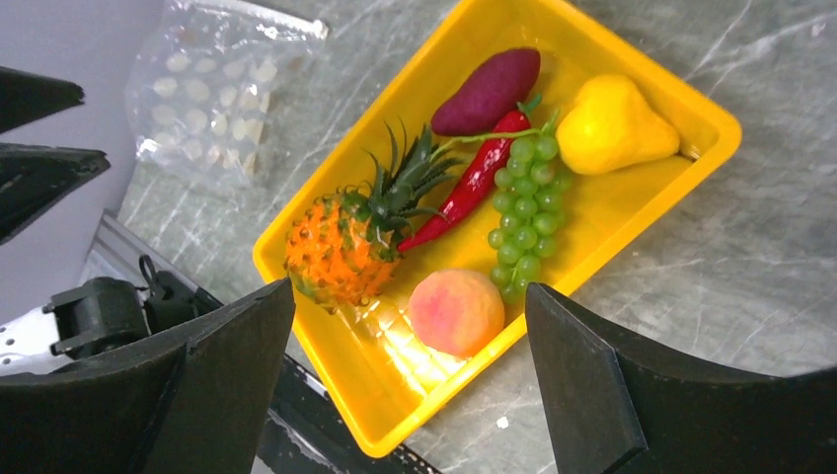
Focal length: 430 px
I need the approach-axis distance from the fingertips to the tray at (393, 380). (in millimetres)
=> Around 82 millimetres
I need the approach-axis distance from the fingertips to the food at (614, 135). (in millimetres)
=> Around 166 millimetres
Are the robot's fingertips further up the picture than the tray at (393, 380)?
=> Yes
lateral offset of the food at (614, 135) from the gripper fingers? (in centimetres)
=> Right by 13.8 centimetres
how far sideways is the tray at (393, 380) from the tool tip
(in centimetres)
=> Left by 2.7 centimetres
